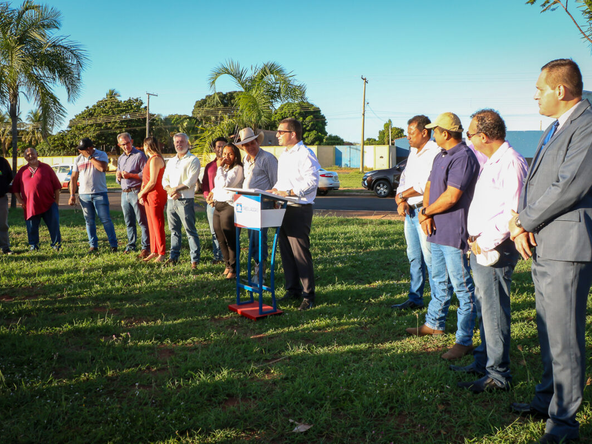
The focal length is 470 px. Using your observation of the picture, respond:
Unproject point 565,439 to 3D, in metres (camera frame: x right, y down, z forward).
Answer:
(1.58, 1.27, 2.70)

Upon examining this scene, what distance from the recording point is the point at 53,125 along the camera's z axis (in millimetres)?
14934

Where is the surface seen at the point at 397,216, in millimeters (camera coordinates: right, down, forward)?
(3029, -158, 13859)

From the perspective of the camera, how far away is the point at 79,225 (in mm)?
12180

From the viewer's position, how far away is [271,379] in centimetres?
372

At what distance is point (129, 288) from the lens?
6397mm

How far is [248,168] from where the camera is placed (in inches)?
241

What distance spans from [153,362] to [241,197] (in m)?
2.04

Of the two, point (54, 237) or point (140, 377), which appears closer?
point (140, 377)

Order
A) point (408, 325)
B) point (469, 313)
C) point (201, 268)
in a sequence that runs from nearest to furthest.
point (469, 313), point (408, 325), point (201, 268)

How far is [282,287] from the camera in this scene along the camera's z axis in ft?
20.6

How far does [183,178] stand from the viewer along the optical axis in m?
7.49

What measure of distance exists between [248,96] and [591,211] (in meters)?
13.9

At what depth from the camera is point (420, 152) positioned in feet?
16.7

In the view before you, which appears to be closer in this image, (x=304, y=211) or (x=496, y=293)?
(x=496, y=293)

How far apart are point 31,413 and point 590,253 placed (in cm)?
369

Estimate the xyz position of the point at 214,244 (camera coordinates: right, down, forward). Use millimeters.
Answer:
(-1374, 379, 7927)

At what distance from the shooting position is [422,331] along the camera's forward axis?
15.0ft

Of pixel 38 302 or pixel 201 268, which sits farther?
pixel 201 268

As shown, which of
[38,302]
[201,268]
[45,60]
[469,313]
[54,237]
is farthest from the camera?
[45,60]

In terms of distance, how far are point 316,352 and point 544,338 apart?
195 cm

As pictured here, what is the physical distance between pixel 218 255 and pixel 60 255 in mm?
2979

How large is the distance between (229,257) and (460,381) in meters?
4.06
